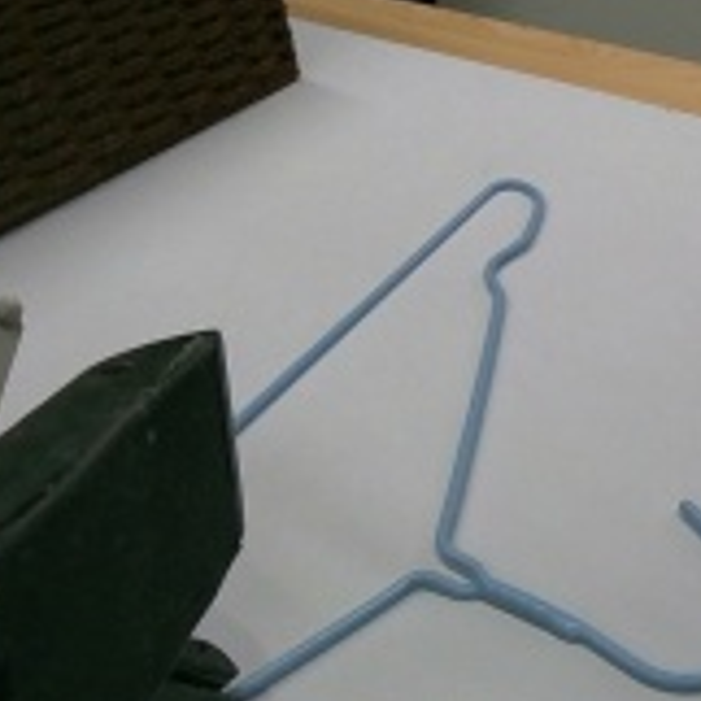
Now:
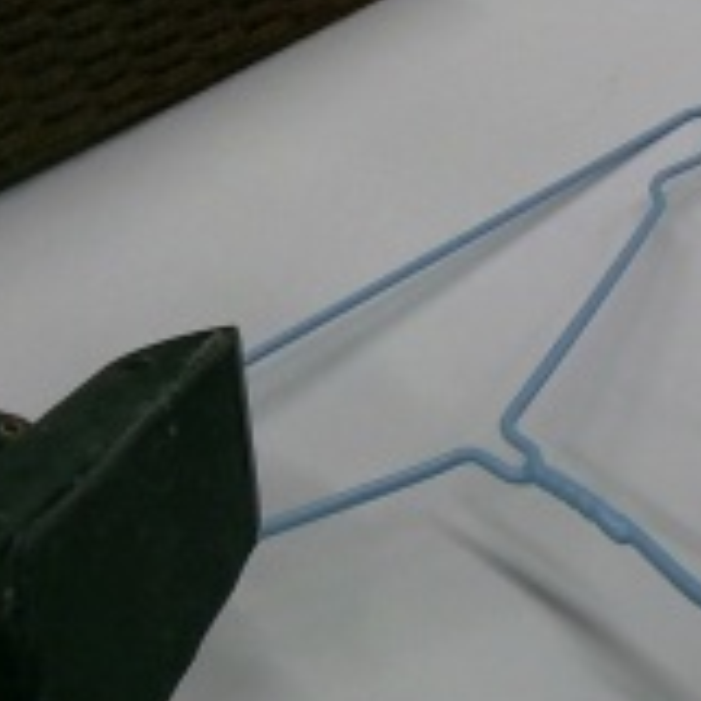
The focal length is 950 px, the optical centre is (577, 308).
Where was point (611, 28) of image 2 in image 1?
[486, 121]
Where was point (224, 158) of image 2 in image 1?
[112, 256]
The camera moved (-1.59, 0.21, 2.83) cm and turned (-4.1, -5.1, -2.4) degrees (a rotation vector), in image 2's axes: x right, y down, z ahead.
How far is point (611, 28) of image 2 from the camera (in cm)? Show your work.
Same point in image 1: (486, 121)
Lens distortion: small
With the camera's turn undone = (486, 121) rotated by (4.1, 5.1, 2.4) degrees = (579, 48)
Parallax in x = 579 - 611 = -32 px
Pixels from centre = 579 - 577 = 2 px
Depth = (focal length * move right - pixels from centre * move ahead) / parallax = (950 * (-1.59) - 2 * 2.83) / (-32) = (-1510.5 - 5.66) / (-32) = -1516.16 / (-32) = 47.4 cm
